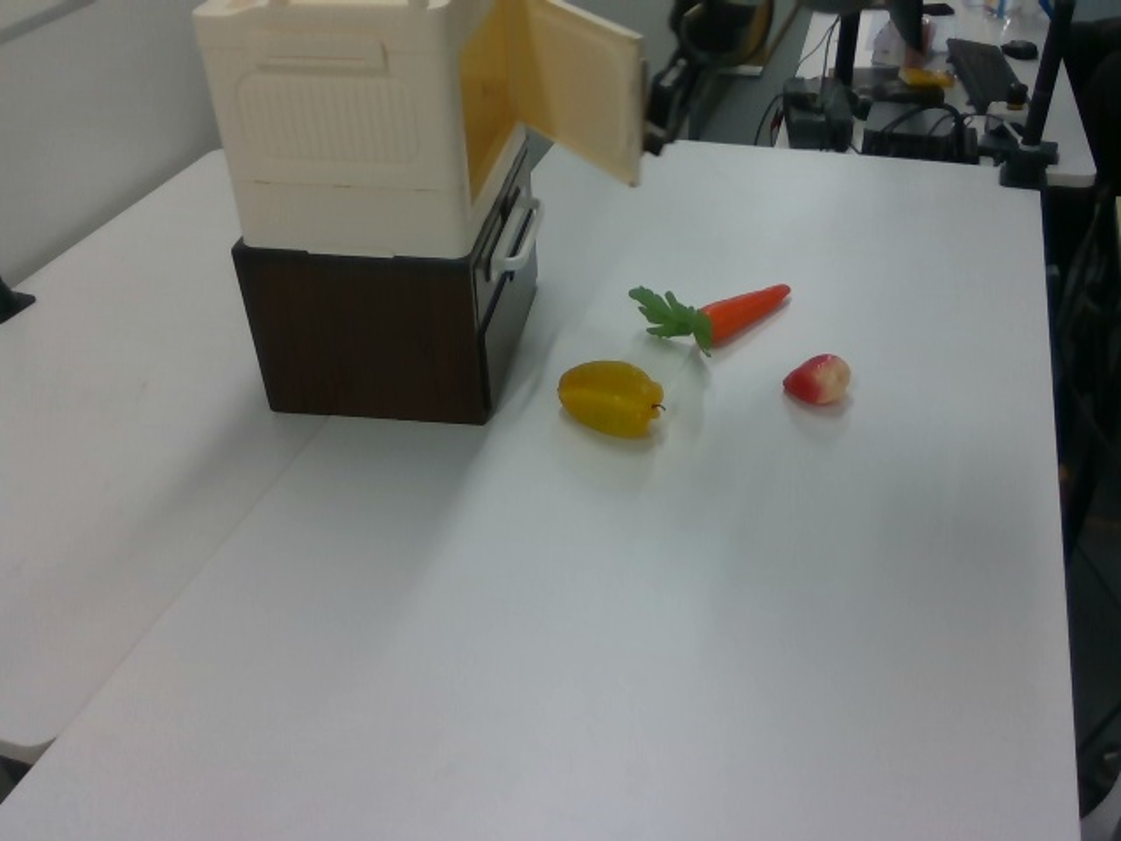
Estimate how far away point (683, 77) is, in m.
1.04
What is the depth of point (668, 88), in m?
1.02
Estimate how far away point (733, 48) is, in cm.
102.6
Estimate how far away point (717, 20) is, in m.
1.00
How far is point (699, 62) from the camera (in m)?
1.04
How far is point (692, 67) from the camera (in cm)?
103.3
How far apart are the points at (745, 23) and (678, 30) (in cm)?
6.3
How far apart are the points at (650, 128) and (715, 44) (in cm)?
11.5
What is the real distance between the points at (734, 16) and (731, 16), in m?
0.003
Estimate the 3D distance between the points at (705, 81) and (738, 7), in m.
0.10
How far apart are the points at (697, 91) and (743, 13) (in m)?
0.11
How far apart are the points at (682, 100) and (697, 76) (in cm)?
2.9
